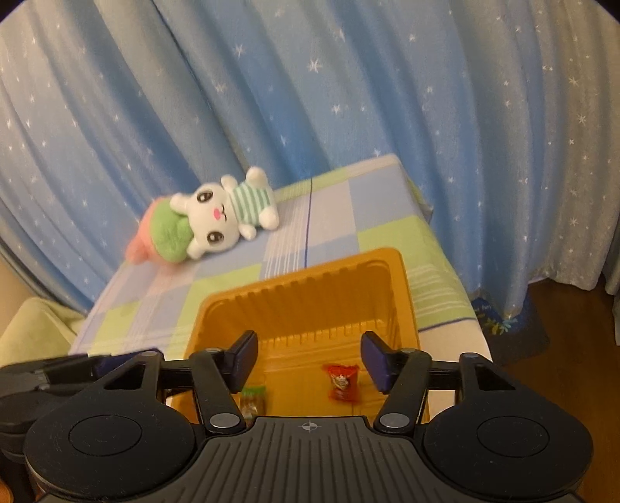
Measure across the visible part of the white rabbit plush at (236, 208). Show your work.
Physical size ≈ 15.9 cm
Edge pixels: (189, 226), (273, 194)
Size in the image = √((273 − 189)² + (226 − 194)²) = 90 px
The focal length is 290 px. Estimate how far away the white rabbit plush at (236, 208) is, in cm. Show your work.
Distance from the camera = focal length × physical size / size in the image = 290 × 15.9 / 90 = 51.2 cm
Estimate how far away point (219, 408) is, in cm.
6.2
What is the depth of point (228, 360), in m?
0.097
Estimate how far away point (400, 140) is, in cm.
60.9
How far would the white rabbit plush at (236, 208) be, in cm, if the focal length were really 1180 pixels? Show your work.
Distance from the camera = focal length × physical size / size in the image = 1180 × 15.9 / 90 = 208.5 cm
